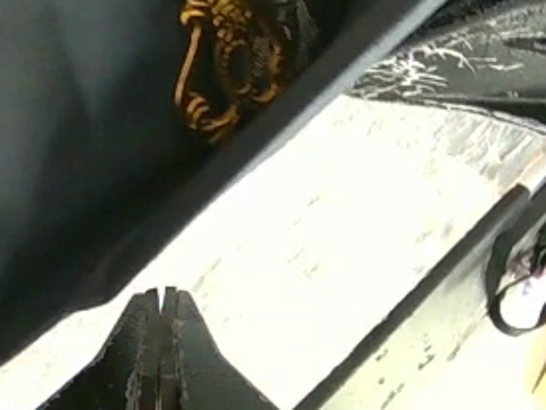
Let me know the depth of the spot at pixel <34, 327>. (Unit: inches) That's 5.0 inches.
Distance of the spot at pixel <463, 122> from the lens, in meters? Roughly 0.272 meters from the viewpoint.
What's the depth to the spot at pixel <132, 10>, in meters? The spot at pixel <132, 10> sits about 0.124 meters away.
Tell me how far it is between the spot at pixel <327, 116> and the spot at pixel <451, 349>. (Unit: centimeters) Roughly 26.7 centimeters.
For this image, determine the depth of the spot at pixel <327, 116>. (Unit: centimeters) The camera is 19.5 centimeters from the spot at pixel <327, 116>.
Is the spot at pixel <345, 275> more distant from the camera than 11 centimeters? yes
